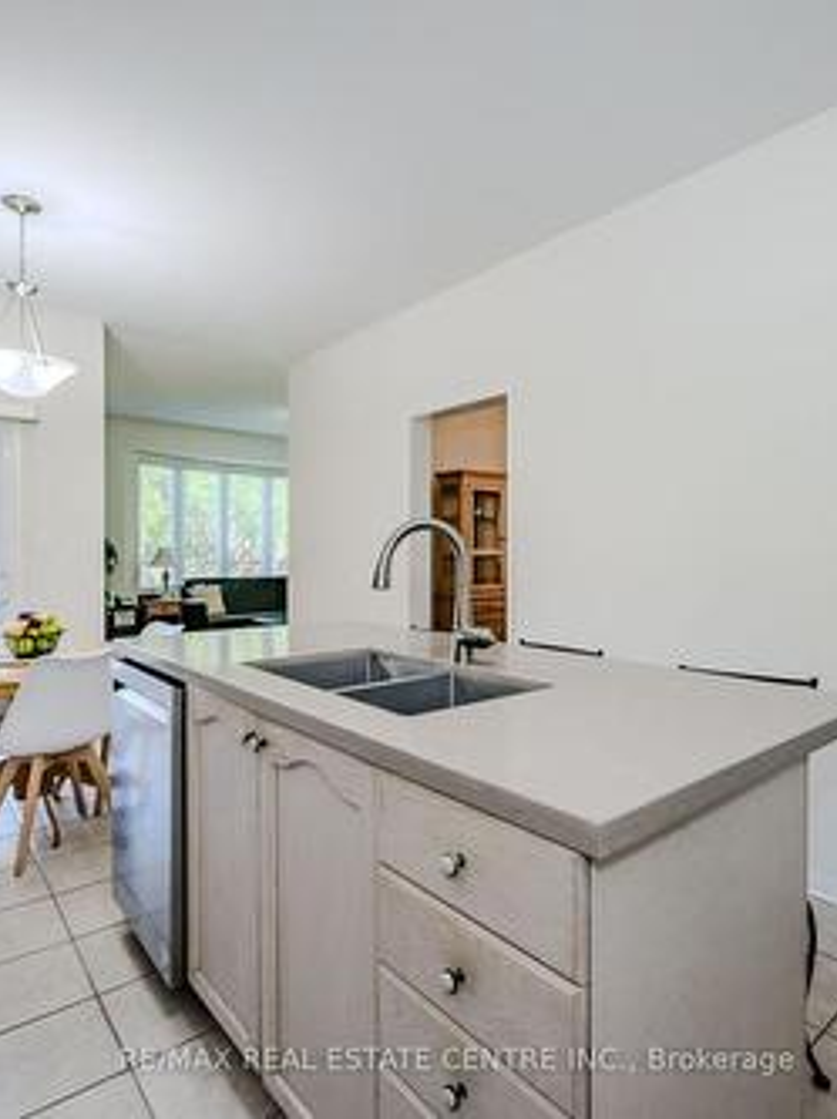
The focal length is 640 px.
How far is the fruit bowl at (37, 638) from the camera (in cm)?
267.0
